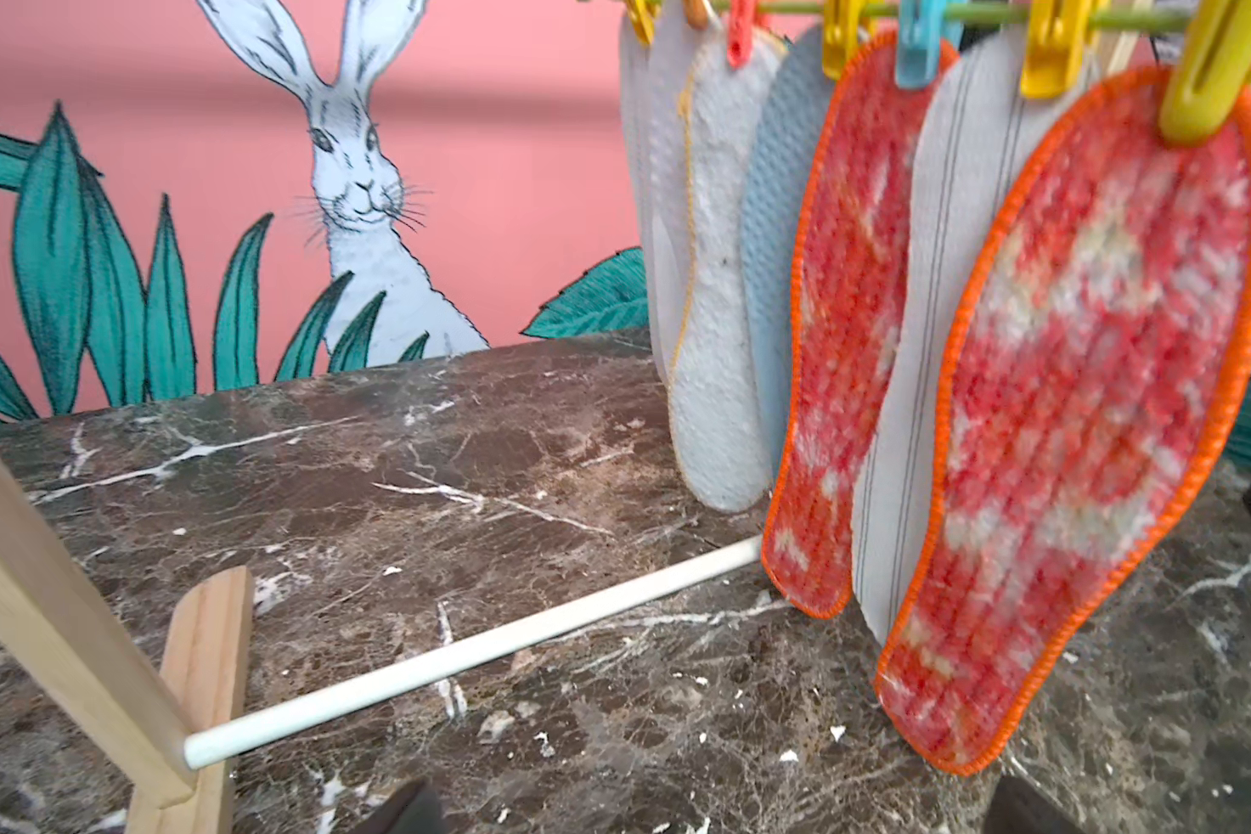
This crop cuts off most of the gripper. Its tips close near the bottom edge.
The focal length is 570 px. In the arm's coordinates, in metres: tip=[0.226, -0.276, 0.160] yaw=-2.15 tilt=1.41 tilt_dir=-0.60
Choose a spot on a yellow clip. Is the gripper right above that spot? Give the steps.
Yellow clip: at (1228, 34)
Going straight down, the gripper lands: below the image
Offset right in the image ~ 0.102 m
Offset up in the image ~ 0.104 m
Image right, in the arm's axes = (cos(yaw), sin(yaw)) = (cos(-2.15), sin(-2.15)) = (-0.547, -0.837)
Image up, in the arm's axes = (-sin(yaw), cos(yaw)) = (0.837, -0.547)
Move = offset right * image right + offset up * image up = 0.102 * (-0.547, -0.837) + 0.104 * (0.837, -0.547) = (0.031, -0.142) m
Goal = tip + move = (0.226, -0.276) + (0.031, -0.142) = (0.257, -0.418) m
Distance to move = sqrt(0.031**2 + (-0.142)**2) = 0.145 m
Lined up (within 0.02 m)? 0.145 >= 0.02, so no
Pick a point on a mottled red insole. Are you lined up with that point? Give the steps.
Mottled red insole: at (1098, 359)
Going straight down, the gripper lands: below the image
Offset right in the image ~ 0.105 m
Offset up in the image ~ 0.099 m
Image right, in the arm's axes = (cos(yaw), sin(yaw)) = (cos(-2.15), sin(-2.15)) = (-0.547, -0.837)
Image up, in the arm's axes = (-sin(yaw), cos(yaw)) = (0.837, -0.547)
Move = offset right * image right + offset up * image up = 0.105 * (-0.547, -0.837) + 0.099 * (0.837, -0.547) = (0.025, -0.142) m
Goal = tip + move = (0.226, -0.276) + (0.025, -0.142) = (0.251, -0.418) m
Distance to move = sqrt(0.025**2 + (-0.142)**2) = 0.144 m
Lined up (within 0.02 m)? 0.144 >= 0.02, so no
